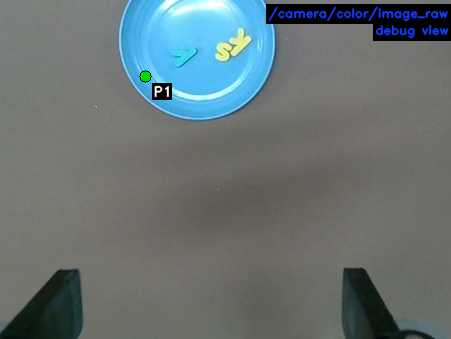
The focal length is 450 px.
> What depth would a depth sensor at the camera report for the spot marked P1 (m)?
About 0.579m
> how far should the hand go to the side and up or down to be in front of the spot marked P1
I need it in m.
0.115m left and 0.070m up
